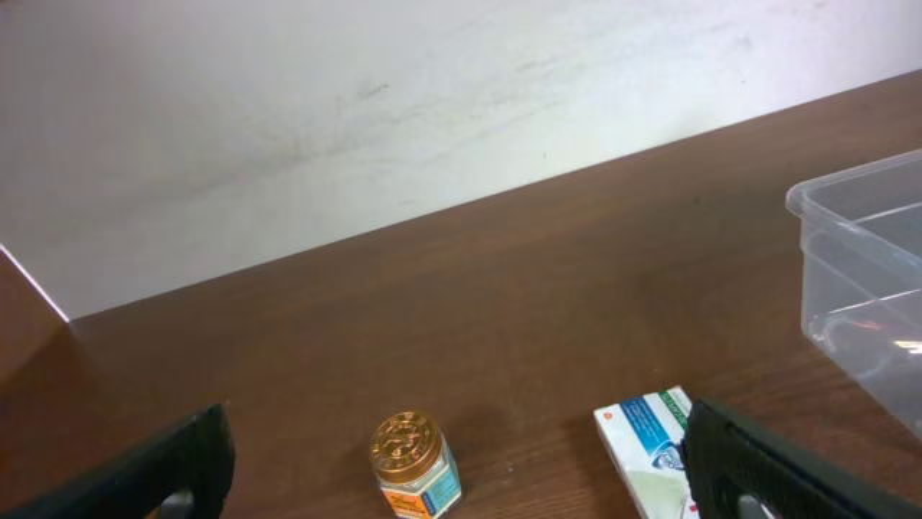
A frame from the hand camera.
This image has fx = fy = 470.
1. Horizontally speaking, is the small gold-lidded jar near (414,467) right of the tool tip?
No.
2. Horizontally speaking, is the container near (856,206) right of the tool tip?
Yes.
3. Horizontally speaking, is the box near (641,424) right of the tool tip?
Yes.
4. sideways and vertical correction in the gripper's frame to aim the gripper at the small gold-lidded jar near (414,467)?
Left: 24 mm, down: 124 mm.
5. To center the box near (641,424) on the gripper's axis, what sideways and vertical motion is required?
Right: 95 mm, down: 113 mm.
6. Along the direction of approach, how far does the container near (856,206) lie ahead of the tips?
184 mm.
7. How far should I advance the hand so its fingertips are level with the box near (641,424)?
112 mm.
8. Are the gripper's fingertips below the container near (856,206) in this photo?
Yes.
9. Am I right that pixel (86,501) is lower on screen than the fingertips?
Yes.
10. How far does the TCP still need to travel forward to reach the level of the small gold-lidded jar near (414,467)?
94 mm.
